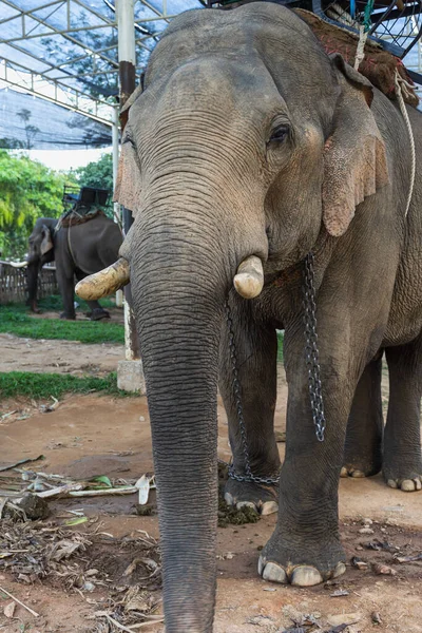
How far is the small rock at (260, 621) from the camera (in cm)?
272.5
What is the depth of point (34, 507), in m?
3.850
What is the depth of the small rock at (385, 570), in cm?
324.8
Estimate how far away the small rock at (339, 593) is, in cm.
300.6
